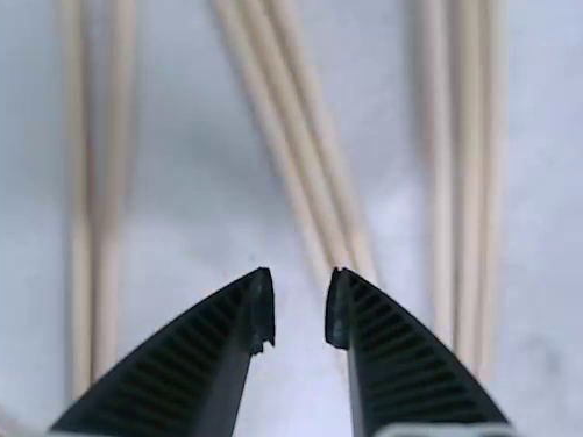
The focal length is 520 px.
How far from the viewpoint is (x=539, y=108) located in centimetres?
13.7

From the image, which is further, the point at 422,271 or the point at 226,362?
the point at 422,271

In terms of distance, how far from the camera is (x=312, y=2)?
0.128 meters

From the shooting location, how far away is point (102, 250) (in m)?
0.148

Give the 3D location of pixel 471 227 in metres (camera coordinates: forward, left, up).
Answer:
(0.145, -0.050, -0.002)

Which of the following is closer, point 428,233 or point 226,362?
point 226,362

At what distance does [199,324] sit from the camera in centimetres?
11.1

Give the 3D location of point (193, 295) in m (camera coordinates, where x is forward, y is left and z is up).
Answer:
(0.154, 0.029, -0.023)

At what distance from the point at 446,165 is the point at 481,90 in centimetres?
2.1

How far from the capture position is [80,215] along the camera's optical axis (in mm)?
145

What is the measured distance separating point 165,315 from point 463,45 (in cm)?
11.1

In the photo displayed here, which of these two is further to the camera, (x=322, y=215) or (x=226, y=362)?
(x=322, y=215)

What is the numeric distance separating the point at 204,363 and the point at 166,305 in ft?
0.191

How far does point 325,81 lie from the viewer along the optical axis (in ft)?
0.439

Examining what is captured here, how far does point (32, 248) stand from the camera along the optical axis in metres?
0.148

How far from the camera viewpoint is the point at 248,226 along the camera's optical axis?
14.7cm

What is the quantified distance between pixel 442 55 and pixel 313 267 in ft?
0.218

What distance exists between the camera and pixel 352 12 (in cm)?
12.9

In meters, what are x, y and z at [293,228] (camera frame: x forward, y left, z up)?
(0.147, -0.001, -0.003)

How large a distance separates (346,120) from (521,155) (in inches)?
1.90

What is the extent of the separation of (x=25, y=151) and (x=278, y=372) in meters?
0.095
